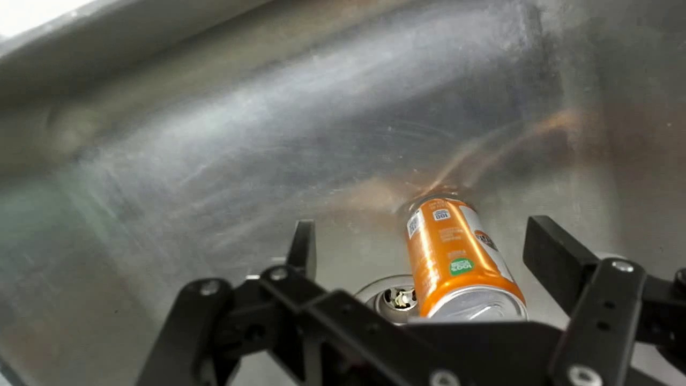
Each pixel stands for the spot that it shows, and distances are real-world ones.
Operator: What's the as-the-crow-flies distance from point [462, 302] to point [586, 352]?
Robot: 134 mm
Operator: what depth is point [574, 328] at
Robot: 81 mm
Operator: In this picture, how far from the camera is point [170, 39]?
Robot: 231 mm
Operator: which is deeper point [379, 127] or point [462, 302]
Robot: point [379, 127]
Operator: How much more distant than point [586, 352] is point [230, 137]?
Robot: 207 mm
